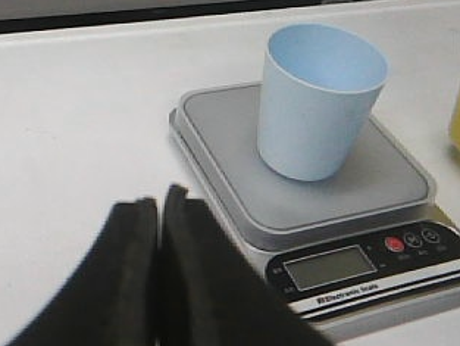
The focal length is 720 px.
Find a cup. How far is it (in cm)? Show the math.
Pixel: (315, 121)
Edges: (274, 169), (341, 30)
Span in the image = √((341 − 274)² + (169 − 30)²) = 154 px
Physical span ≈ 10.0 cm
Distance = focal length × physical span / span in the image = 720 × 10.0 / 154 = 46.8 cm
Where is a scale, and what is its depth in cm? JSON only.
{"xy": [357, 249], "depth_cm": 44.8}
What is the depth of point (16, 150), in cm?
52.1
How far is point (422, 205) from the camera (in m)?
0.471
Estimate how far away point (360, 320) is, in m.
0.421
